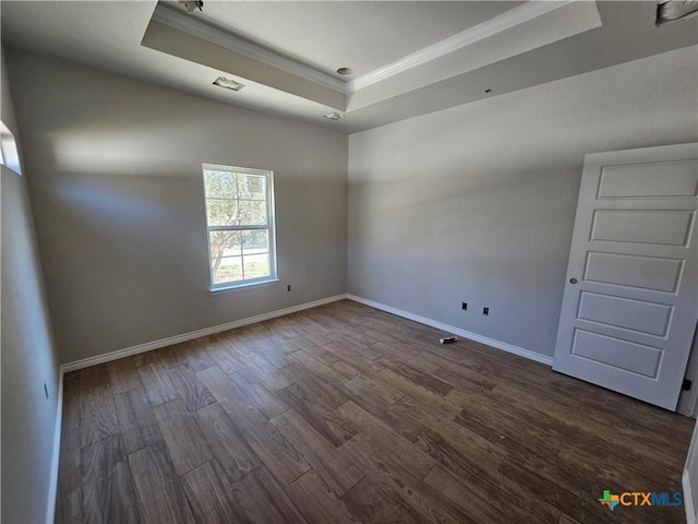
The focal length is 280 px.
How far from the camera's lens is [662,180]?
6.98ft

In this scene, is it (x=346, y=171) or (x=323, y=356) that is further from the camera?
(x=346, y=171)

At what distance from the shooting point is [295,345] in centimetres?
322

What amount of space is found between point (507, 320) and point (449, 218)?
133cm

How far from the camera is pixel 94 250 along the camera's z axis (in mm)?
2623

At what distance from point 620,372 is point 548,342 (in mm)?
555

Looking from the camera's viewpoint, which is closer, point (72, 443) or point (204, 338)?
point (72, 443)

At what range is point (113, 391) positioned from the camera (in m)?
2.37

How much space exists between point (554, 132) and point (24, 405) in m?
4.10

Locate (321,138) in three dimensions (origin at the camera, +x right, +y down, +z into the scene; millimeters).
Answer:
(-417, -1856, 4238)

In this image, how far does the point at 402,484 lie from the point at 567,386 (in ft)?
6.21

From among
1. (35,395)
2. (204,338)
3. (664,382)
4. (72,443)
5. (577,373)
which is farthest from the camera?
(204,338)

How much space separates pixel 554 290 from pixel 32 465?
3.79 metres

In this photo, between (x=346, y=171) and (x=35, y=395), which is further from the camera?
(x=346, y=171)

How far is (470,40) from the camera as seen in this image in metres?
2.39

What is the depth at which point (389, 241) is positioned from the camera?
166 inches

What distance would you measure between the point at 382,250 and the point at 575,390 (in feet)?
8.90

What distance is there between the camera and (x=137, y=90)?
2.69m

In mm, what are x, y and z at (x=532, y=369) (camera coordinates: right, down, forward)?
(1814, 1061, 2791)

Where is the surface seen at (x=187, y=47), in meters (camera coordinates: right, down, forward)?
(-1.31, -1.74, 2.29)

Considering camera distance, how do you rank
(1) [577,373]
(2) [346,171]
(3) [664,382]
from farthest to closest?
(2) [346,171] → (1) [577,373] → (3) [664,382]

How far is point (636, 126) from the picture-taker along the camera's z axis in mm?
2277

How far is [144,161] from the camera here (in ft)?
9.15
